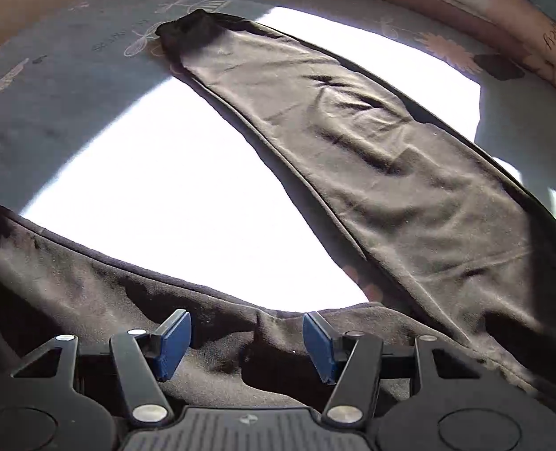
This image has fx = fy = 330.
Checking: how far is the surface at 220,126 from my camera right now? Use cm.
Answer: Approximately 37.0 cm.
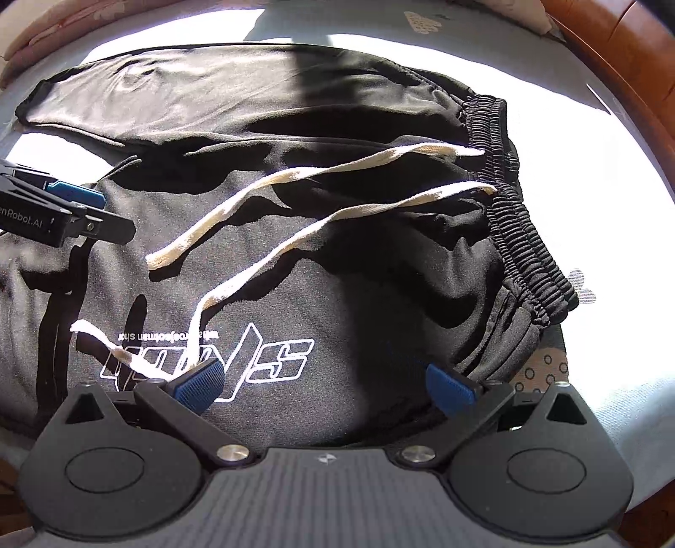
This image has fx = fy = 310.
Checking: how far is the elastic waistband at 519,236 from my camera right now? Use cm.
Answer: Approximately 20.1 cm.
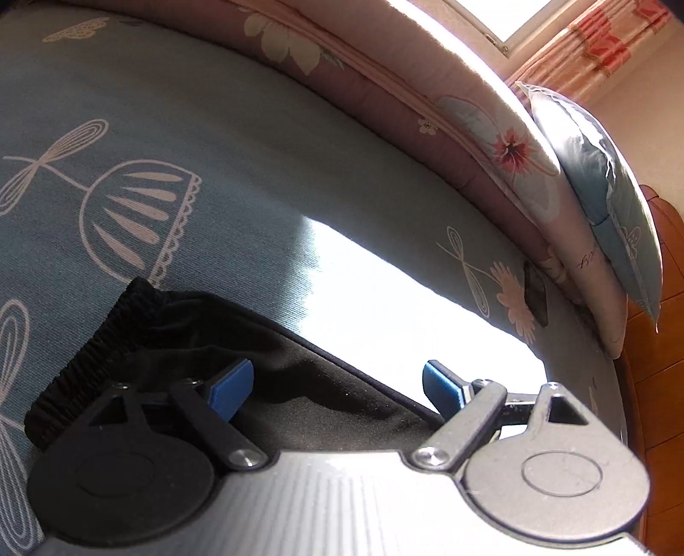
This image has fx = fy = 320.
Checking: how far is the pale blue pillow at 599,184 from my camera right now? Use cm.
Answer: Approximately 42.3 cm.
